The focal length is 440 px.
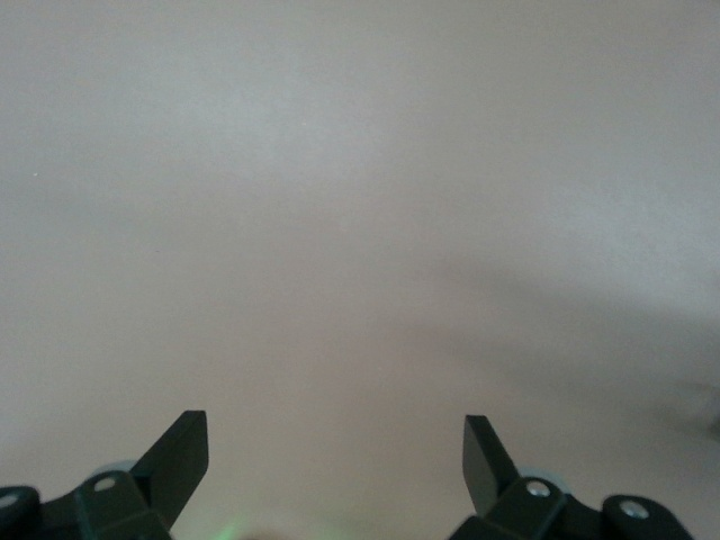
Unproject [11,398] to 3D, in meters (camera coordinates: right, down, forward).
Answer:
(-0.543, 0.191, 0.668)

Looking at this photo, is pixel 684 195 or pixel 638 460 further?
pixel 638 460

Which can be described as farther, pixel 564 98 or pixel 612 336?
pixel 612 336

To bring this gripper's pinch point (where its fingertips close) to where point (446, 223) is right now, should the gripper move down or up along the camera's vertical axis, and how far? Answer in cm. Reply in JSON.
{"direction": "up", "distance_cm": 13.0}

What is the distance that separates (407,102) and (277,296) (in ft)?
1.018

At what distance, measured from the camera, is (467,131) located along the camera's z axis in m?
0.553

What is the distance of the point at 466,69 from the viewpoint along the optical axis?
54.0 centimetres

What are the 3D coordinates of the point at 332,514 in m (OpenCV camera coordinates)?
(-0.048, 0.370, 0.668)

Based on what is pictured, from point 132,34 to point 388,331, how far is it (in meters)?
0.516

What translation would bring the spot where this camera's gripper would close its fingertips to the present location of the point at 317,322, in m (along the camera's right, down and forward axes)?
(-0.054, 0.004, 0.448)

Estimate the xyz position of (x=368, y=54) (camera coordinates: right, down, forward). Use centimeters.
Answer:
(0.6, -27.6, 54.4)

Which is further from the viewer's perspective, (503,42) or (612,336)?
(612,336)

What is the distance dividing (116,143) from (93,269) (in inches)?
7.14

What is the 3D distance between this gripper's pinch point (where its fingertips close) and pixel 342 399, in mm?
482

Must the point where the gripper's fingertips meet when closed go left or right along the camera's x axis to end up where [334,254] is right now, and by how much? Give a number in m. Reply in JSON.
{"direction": "left", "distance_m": 0.029}

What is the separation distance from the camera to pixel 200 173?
0.586 meters

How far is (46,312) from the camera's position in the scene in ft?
2.091

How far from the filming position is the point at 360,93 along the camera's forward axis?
1.816 ft

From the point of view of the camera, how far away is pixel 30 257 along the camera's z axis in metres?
0.623

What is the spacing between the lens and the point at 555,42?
52.7 centimetres

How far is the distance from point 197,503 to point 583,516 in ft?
2.378

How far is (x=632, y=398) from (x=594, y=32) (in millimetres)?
483

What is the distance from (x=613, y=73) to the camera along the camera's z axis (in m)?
0.529

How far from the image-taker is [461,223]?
0.575 meters

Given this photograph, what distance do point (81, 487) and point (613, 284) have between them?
62.1cm
